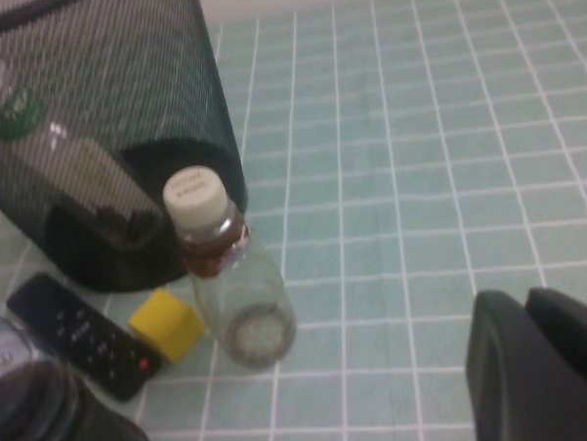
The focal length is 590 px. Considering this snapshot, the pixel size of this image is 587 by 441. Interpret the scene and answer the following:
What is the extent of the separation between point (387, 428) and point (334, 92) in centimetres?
36.3

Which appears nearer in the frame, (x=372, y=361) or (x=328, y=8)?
(x=372, y=361)

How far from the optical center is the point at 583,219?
45.5cm

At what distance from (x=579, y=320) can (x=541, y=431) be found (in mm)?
41

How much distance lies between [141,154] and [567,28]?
0.47m

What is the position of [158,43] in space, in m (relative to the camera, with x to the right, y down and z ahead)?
(-0.080, -0.105, 0.357)

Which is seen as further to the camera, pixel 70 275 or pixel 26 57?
pixel 70 275

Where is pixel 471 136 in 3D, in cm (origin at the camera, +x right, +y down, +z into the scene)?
(16.1, -7.6, 53.9)

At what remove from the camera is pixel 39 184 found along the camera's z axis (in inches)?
14.99

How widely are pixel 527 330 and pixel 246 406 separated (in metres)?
0.34

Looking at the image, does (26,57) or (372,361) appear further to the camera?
(372,361)

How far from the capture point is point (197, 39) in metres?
0.39

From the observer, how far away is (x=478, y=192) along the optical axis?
49.3 centimetres

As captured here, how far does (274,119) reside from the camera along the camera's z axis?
61.0 cm

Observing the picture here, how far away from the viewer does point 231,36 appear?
2.424ft

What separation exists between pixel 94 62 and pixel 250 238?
13.2 cm

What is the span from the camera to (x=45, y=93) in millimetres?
327

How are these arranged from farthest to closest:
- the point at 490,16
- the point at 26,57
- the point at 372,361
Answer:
the point at 490,16
the point at 372,361
the point at 26,57

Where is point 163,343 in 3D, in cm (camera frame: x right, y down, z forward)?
(-9.1, 8.6, 41.4)

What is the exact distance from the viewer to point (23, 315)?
0.47 meters

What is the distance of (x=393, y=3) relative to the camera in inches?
28.23

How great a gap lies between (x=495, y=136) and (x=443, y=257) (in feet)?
0.47

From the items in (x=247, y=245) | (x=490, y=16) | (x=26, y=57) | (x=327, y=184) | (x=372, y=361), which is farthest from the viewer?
(x=490, y=16)
